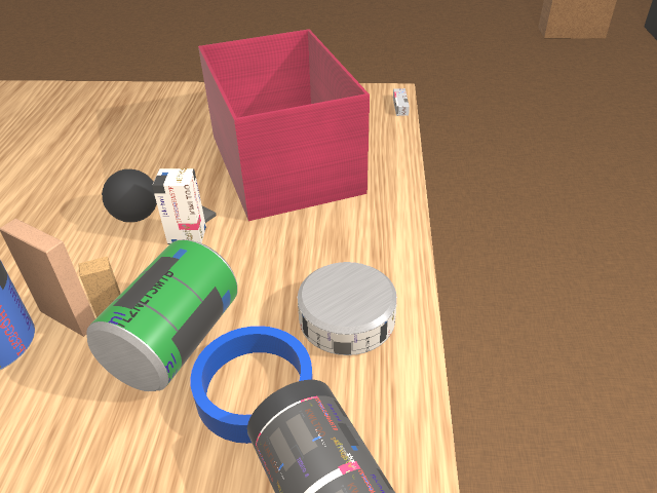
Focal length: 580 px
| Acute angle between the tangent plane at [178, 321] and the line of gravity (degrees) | 36 |
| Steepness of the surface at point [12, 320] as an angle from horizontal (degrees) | 90 |
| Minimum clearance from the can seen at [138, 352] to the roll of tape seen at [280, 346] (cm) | 0.6 |
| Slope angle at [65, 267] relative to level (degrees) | 90 |
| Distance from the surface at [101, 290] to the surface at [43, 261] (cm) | 6.2 |
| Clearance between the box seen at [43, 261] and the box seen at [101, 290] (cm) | 0.5 |
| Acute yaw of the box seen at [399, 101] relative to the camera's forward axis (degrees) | 1 |
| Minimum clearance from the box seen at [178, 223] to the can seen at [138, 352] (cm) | 6.5 |
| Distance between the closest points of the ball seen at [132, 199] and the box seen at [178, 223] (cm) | 2.1 |
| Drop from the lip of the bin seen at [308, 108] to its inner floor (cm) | 11.8 |
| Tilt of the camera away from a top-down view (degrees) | 49 |
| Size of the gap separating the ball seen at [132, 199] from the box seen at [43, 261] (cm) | 10.6 |
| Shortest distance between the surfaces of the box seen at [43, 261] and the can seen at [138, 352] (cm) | 3.8 |
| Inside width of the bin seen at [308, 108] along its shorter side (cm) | 13.2 |
